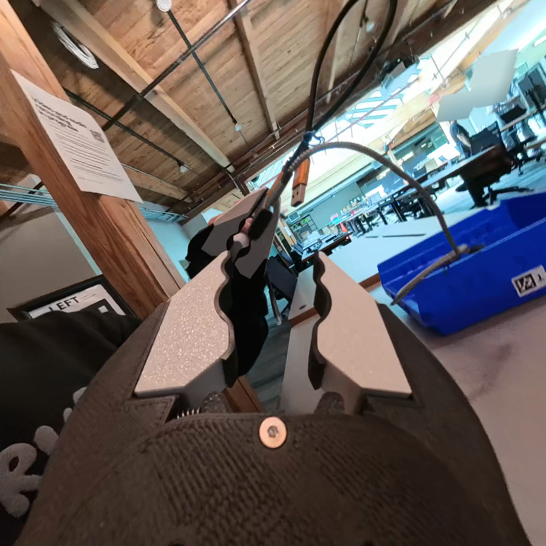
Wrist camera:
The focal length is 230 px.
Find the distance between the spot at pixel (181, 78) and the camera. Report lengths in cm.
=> 285.8 cm
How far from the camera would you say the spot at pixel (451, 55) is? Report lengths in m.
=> 4.775 m
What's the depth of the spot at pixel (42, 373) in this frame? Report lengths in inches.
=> 11.6 in
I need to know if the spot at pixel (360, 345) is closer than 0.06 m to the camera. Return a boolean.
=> false
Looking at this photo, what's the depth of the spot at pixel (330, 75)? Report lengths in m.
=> 4.025 m
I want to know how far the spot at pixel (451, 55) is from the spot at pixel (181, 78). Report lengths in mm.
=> 5636 mm
